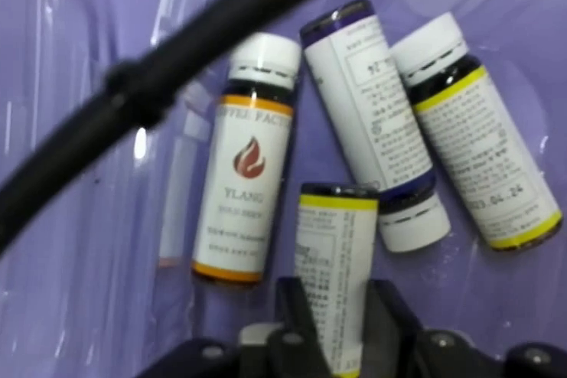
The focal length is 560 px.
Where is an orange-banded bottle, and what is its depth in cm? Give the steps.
Position in the image: (255, 109)
Endpoints: (226, 284), (268, 33)
Apparent size = sqrt((268 - 226)^2 + (284 - 33)^2) = 254 px
Real size ≈ 7.7 cm
Depth = focal length * real size / apparent size = 560 * 7.7 / 254 = 17.0 cm
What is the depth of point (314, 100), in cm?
18.1
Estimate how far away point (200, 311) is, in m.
0.200
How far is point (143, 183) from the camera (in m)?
0.190
